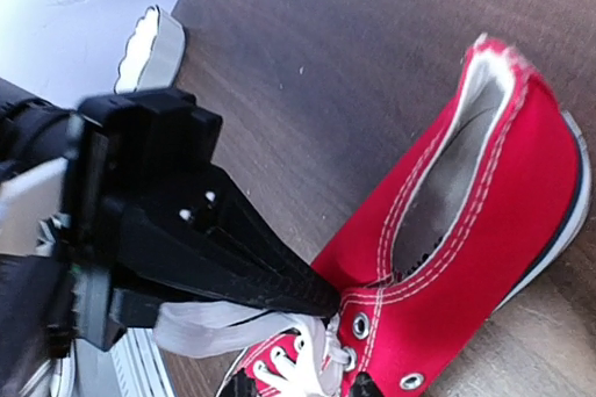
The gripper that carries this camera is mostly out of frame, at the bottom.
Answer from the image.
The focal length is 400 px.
what in-plane offset gets the end effector aligned with the shoe at (480, 207) in the wrist cam view
Round it. Don't use digits. -> Five centimetres right, four centimetres up
What forward advance puts the fingertips level with the shoe at (480, 207)? Round it. Don't use digits. -> Two centimetres
